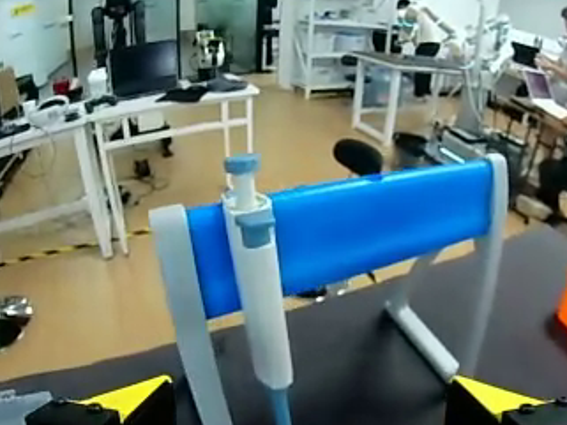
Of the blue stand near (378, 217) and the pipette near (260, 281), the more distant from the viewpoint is the blue stand.
